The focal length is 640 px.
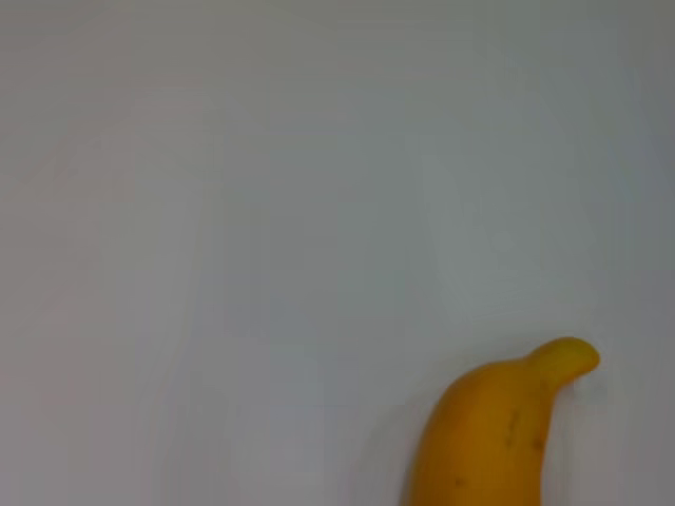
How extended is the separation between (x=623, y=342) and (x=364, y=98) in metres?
0.169

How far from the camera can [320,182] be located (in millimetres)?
294

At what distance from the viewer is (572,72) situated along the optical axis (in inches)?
13.73

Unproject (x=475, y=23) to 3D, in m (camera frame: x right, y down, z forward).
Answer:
(0.082, -0.133, 0.370)

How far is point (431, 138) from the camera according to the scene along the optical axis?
317mm

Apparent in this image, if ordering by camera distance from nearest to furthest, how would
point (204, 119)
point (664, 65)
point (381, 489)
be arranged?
point (381, 489) < point (204, 119) < point (664, 65)

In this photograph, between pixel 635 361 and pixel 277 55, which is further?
pixel 277 55

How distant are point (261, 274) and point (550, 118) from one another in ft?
0.565

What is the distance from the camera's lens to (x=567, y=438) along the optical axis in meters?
0.229

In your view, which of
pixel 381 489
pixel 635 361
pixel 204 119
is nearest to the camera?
pixel 381 489

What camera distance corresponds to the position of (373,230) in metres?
0.279

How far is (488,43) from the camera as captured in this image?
0.360m

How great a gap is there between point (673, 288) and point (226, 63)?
0.782 feet

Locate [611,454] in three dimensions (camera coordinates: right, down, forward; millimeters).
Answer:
(98, 70, 227)

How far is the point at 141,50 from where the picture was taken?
1.120ft

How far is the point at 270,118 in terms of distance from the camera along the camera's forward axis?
1.048 ft

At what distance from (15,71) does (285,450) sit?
23.9 cm

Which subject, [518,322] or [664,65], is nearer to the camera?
[518,322]

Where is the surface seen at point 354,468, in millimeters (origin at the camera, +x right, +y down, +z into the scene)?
(8, 72, 219)

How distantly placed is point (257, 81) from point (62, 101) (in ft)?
0.314

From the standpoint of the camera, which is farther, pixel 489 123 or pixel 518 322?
pixel 489 123

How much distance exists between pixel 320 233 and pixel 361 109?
0.085m

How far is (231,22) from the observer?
1.175 feet
